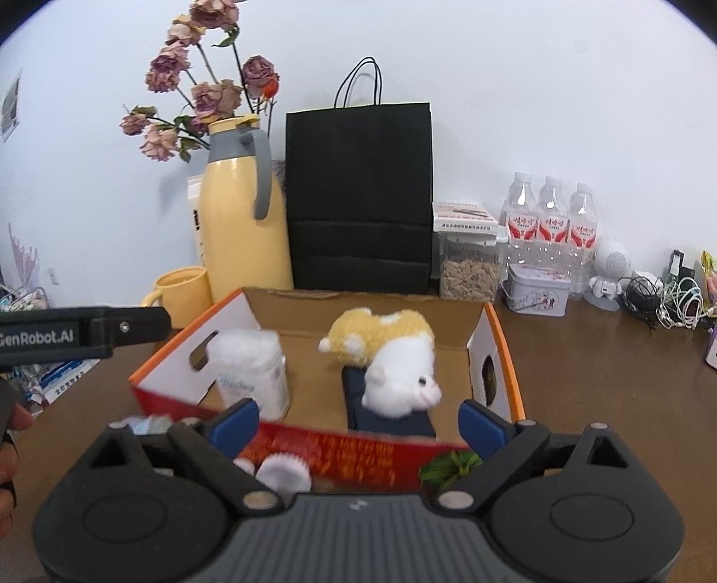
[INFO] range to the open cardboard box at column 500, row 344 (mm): 297
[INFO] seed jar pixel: column 468, row 269
